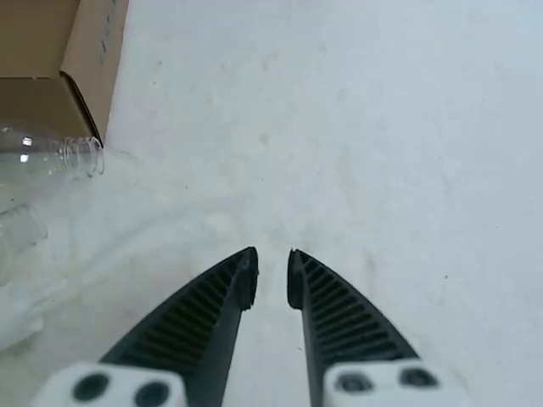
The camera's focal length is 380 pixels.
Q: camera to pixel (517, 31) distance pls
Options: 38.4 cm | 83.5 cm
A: 38.4 cm
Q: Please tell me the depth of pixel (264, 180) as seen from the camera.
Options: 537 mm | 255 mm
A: 255 mm
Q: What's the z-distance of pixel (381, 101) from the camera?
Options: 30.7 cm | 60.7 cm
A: 30.7 cm
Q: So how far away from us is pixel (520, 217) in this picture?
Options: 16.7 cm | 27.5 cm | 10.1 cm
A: 27.5 cm
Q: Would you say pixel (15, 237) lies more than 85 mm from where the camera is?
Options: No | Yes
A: Yes
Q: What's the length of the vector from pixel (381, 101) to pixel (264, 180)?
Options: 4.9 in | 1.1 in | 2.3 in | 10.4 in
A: 4.9 in
